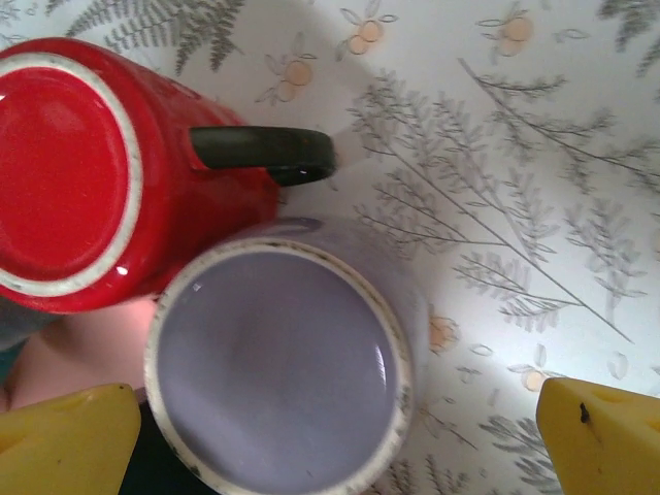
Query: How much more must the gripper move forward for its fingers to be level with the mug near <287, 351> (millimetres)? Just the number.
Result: 14
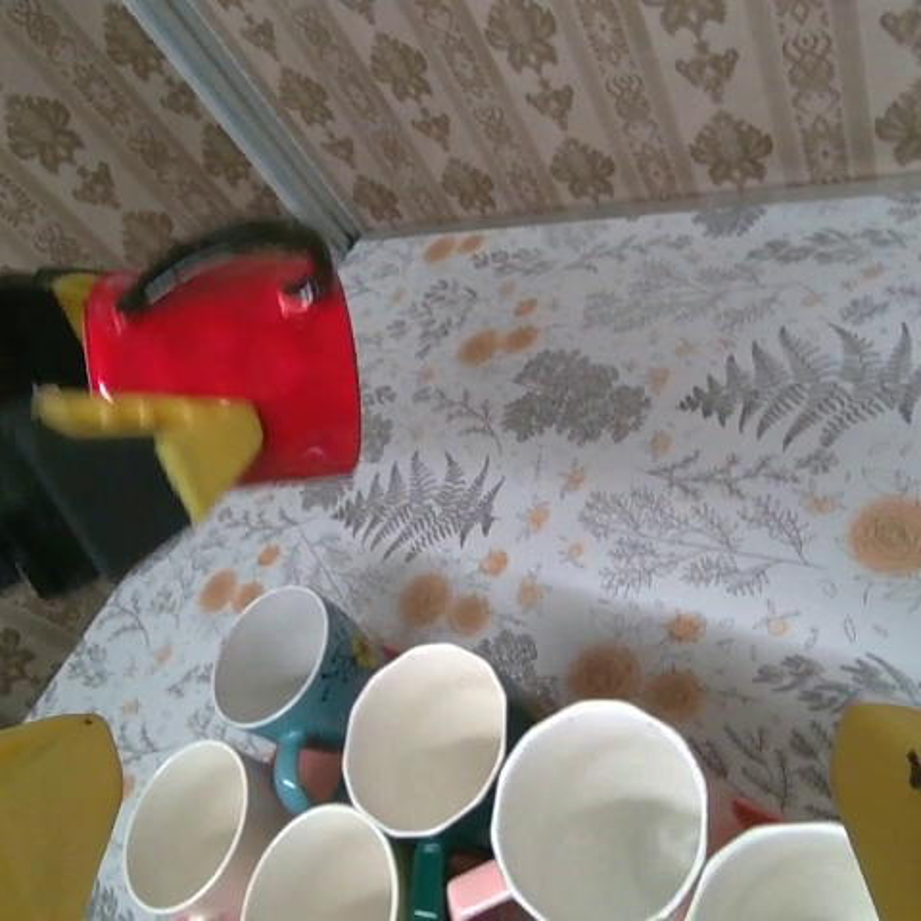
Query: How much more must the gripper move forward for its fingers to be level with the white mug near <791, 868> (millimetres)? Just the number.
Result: 96
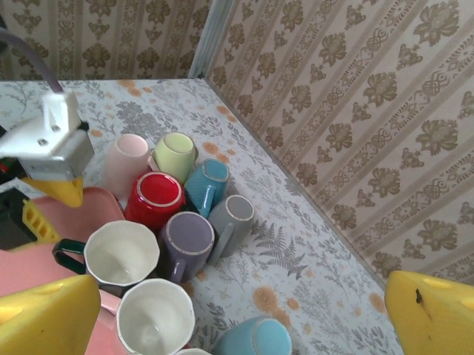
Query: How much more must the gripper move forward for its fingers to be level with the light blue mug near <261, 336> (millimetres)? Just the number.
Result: 166
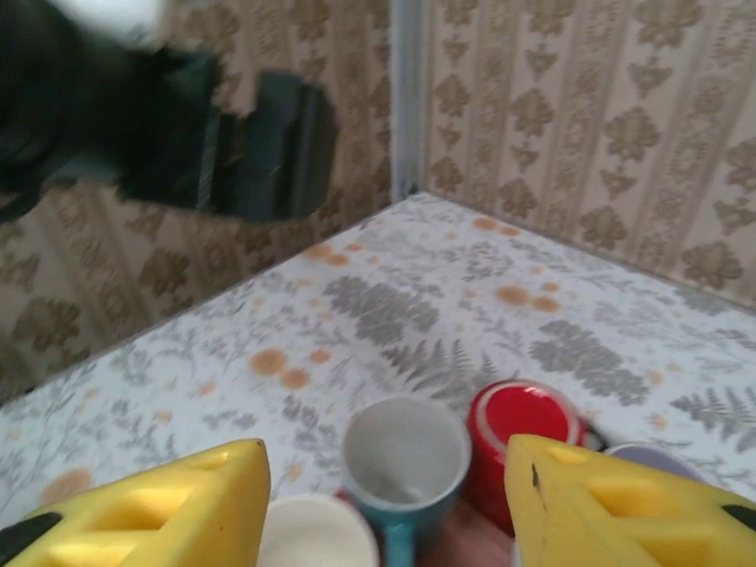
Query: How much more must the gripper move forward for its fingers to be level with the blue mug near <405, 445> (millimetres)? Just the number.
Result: 175
